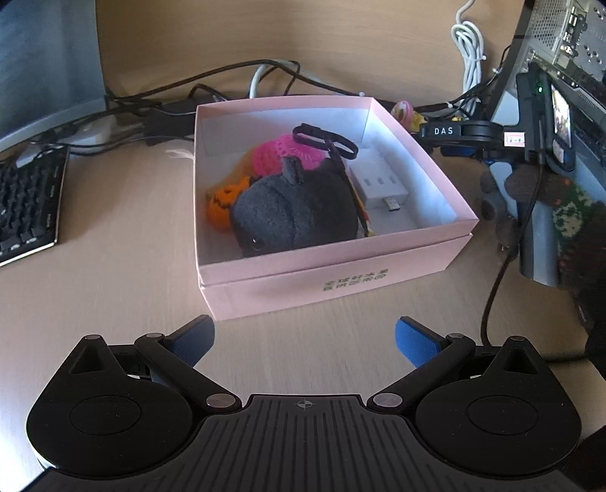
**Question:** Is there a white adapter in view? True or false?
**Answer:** True.

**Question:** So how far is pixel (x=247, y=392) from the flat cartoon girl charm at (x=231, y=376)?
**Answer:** Not in the image.

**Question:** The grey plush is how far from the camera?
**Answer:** 158 mm.

